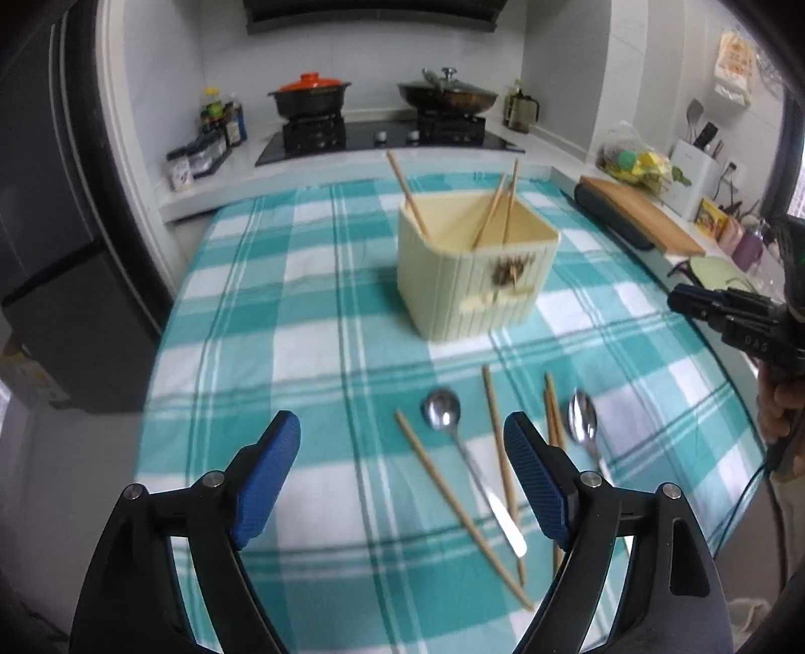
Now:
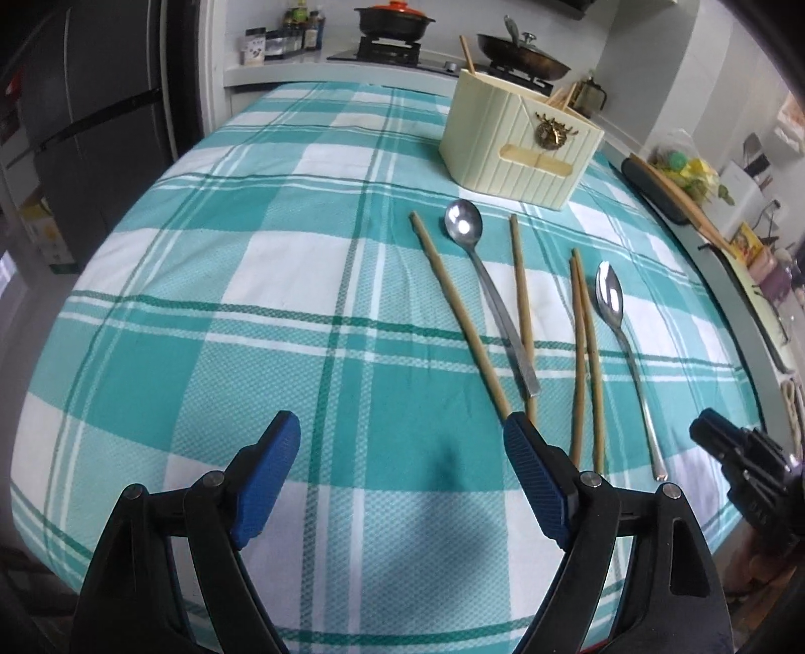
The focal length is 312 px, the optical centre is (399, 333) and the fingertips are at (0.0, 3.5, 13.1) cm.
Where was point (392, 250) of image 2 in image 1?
[390, 464]
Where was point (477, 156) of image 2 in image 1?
[440, 316]
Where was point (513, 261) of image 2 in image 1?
[492, 427]
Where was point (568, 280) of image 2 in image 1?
[543, 420]
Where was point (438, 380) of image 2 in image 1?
[452, 564]
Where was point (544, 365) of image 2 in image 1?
[528, 523]
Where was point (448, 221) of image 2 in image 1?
[430, 417]
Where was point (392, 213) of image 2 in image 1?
[379, 418]
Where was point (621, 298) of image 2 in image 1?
[595, 418]
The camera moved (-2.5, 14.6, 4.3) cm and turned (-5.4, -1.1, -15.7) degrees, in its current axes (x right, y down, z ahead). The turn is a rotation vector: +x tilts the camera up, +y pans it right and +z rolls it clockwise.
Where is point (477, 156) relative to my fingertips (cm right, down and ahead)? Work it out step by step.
Match in image 1: (440, 316)
Lens distortion: too large to triangulate
Depth ~ 27.2 cm
Right of the camera ~ 7.9 cm
Down from the camera ~ -17.9 cm
Offset = (right, down, depth) - fingertips = (7.9, -17.9, 27.2) - (0.0, 3.5, 13.1) = (7.9, -21.4, 14.1) cm
Between the fingers? no
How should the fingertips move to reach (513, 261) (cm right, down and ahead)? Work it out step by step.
Match in image 1: (492, 427)
Lens distortion: too large to triangulate
Depth ~ 24.4 cm
Right of the camera ~ 9.6 cm
Down from the camera ~ -6.0 cm
Offset = (right, down, depth) - fingertips = (9.6, -6.0, 24.4) - (0.0, 3.5, 13.1) = (9.6, -9.5, 11.3) cm
Between the fingers? no
